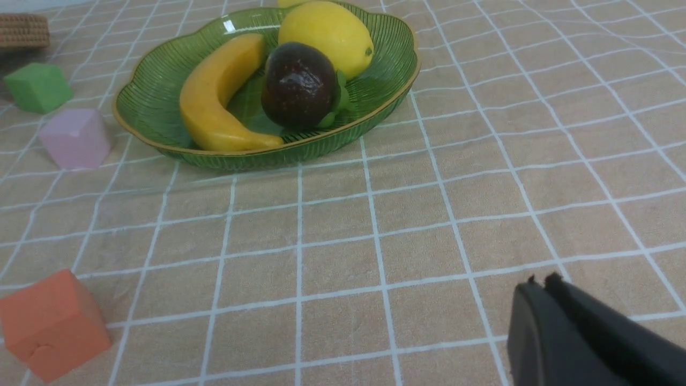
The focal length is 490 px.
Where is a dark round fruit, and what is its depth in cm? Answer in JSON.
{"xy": [298, 89], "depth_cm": 35.2}
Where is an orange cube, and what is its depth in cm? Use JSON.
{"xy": [53, 325], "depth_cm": 23.9}
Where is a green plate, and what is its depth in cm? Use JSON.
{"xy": [146, 101], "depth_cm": 42.6}
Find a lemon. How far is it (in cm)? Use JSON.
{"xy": [320, 24], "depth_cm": 40.4}
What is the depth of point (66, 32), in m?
0.632
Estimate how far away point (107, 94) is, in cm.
48.8
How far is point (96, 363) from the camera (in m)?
0.260
